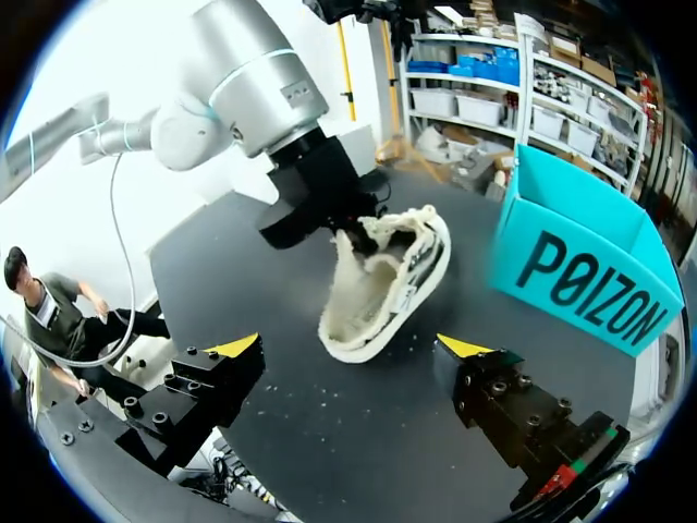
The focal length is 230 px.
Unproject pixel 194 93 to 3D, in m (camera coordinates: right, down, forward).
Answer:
(-0.140, -0.149, 0.132)

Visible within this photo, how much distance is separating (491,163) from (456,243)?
1529 millimetres

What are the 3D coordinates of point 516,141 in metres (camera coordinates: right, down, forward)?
(1.452, -1.010, 1.401)

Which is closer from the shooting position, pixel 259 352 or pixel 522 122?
pixel 259 352

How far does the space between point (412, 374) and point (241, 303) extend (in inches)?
11.27

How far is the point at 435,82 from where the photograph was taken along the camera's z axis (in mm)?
1830

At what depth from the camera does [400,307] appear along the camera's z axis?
0.23 m

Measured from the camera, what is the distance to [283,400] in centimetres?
23.4

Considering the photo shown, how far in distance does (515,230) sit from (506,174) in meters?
1.70

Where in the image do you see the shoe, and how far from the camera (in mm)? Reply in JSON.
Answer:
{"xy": [381, 278], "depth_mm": 295}

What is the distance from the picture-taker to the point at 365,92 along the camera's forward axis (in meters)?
1.84

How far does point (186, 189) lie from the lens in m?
1.19

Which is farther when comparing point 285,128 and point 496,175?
point 496,175

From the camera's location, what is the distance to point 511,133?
4.595ft

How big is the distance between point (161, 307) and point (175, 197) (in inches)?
46.64

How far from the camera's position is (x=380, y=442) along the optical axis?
0.19 metres

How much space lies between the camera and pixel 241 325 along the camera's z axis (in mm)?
321

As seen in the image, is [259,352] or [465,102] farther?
[465,102]
